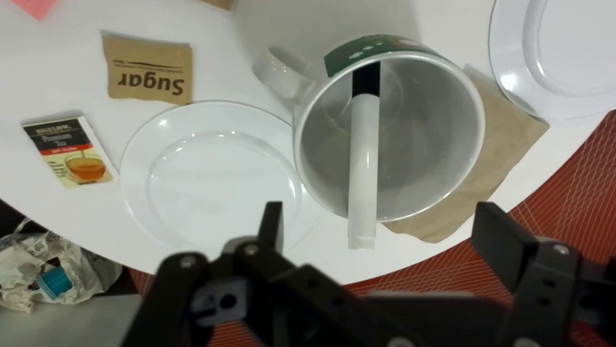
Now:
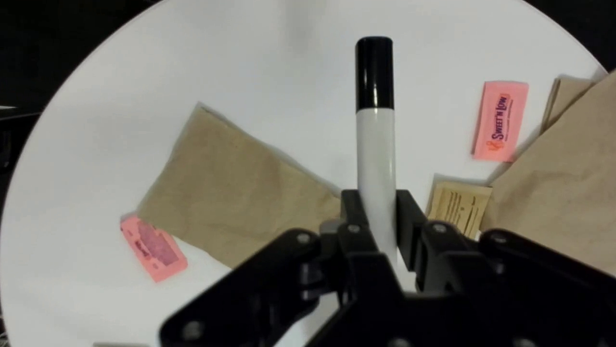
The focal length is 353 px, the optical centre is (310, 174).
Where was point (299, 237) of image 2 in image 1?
on the gripper
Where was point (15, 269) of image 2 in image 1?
out of view
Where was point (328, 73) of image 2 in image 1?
out of view
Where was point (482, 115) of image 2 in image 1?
out of view
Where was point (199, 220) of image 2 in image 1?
out of view
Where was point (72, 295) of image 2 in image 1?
out of view
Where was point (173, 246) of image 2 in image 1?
out of view
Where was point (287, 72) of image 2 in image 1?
out of view
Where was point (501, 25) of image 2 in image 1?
out of view
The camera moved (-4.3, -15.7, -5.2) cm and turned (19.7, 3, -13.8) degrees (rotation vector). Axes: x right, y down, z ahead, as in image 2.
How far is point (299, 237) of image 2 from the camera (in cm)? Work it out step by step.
Match in image 1: it moves with the camera, so can't triangulate
Depth by eye: about 12.0 cm
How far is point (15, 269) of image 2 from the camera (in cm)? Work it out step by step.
Match in image 1: out of view, so can't triangulate
Depth by eye: about 30.2 cm
